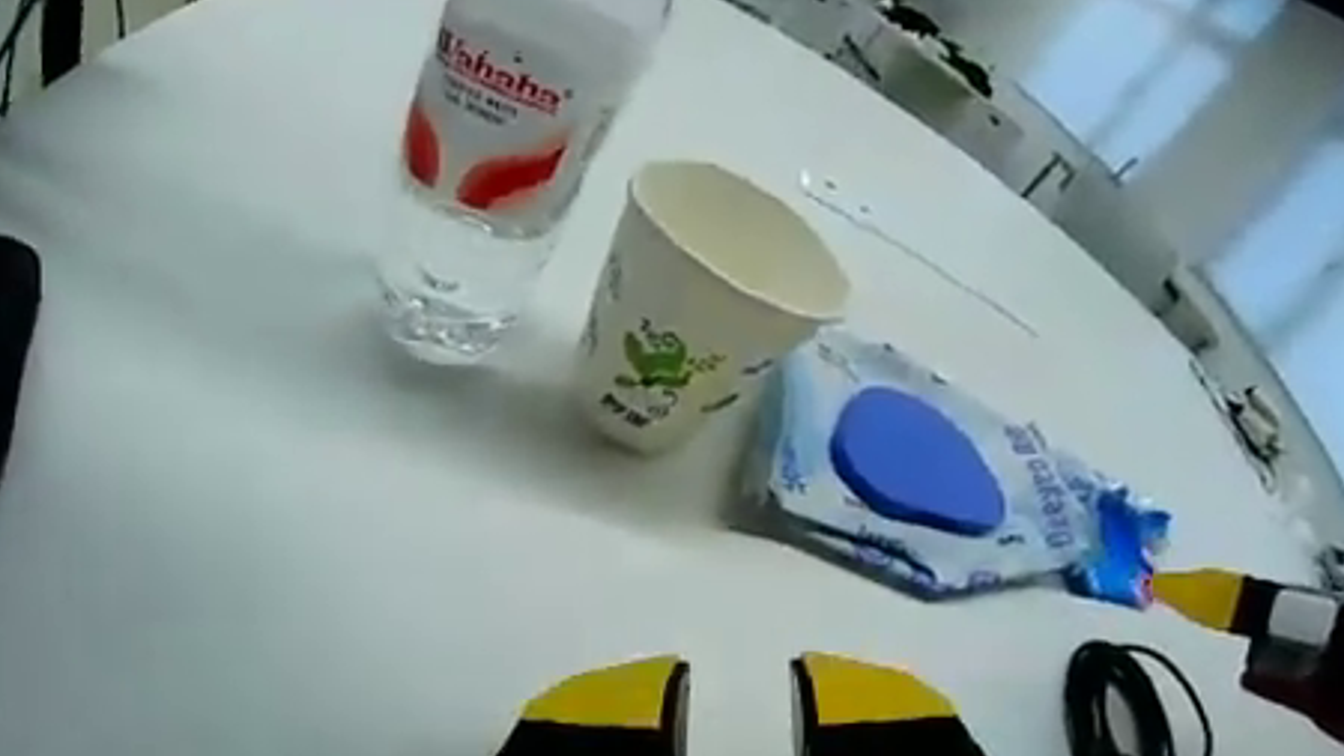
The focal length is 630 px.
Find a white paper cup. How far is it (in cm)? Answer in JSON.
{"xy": [718, 276], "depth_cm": 15.8}
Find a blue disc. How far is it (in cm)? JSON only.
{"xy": [906, 461], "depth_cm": 27.9}
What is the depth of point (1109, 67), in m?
3.11
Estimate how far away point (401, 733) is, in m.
0.12
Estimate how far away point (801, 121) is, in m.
0.59
